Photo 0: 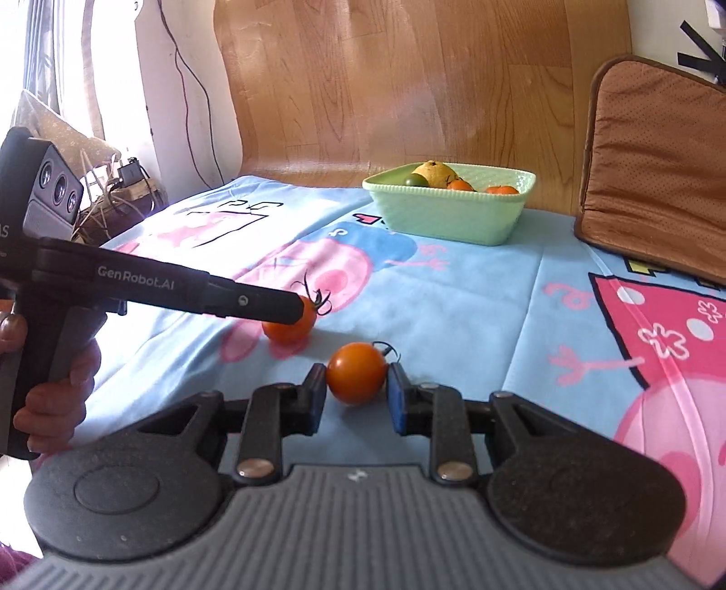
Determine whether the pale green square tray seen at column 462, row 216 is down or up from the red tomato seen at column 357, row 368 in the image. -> Up
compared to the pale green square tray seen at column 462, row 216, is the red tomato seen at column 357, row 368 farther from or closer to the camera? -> Closer
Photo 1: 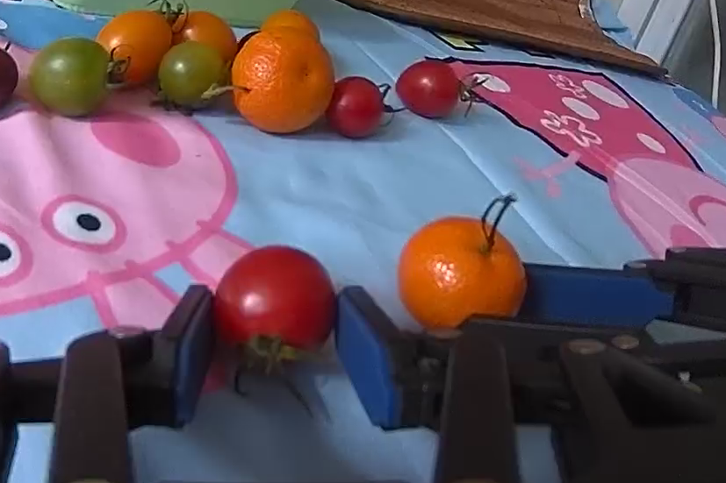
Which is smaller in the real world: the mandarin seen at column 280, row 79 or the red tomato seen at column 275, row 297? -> The red tomato
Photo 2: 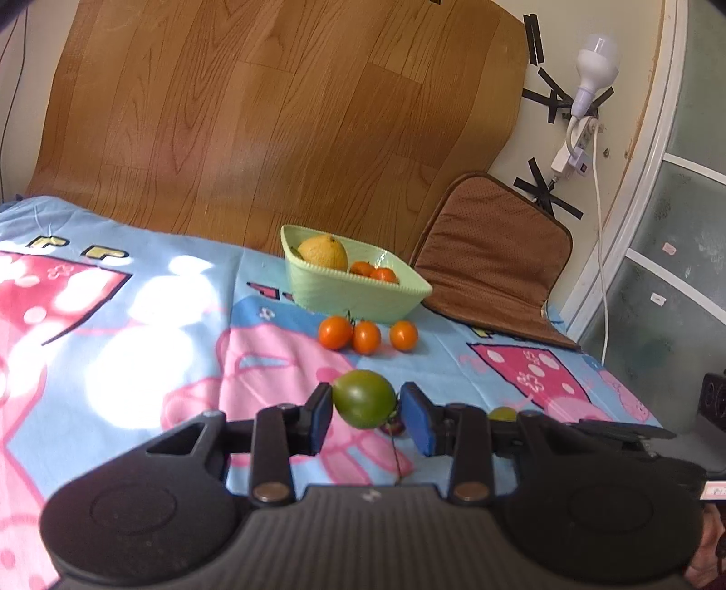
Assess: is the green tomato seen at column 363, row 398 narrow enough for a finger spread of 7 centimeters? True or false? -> True
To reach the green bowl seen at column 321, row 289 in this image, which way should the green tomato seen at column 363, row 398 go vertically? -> Up
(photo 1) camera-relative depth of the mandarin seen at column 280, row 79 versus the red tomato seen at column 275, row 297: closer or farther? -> Farther
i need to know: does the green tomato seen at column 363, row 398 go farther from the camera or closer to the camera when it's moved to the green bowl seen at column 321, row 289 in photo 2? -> Farther
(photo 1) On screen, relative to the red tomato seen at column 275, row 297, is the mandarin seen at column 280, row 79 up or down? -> Up
